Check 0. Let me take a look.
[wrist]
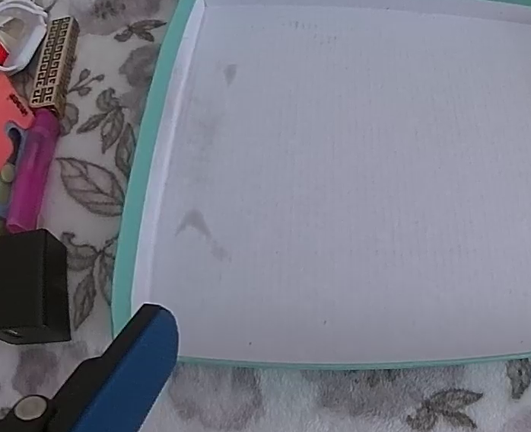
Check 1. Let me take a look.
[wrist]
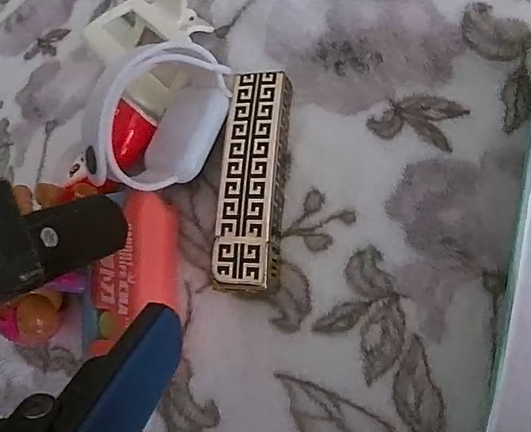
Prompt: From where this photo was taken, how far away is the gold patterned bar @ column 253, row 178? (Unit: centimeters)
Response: 16.2

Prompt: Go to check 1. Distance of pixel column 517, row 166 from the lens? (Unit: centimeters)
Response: 14.6

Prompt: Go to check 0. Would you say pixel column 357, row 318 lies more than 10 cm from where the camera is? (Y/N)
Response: Y

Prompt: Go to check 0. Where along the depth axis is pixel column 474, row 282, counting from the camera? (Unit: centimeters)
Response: 21.5

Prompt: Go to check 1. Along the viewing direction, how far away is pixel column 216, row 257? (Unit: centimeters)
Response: 15.9

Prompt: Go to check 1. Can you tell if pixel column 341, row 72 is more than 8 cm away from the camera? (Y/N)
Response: Y

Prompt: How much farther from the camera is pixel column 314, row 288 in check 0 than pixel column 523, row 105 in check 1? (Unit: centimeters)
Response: 7.4

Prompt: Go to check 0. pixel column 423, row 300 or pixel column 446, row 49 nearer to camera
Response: pixel column 423, row 300

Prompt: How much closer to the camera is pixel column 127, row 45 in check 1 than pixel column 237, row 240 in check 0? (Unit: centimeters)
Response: 4.9

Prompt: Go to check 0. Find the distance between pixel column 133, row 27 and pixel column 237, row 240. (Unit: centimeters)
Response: 17.9

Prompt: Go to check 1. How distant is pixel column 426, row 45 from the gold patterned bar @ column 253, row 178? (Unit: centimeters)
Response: 8.2

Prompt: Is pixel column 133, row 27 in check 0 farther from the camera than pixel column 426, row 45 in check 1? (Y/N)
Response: Y

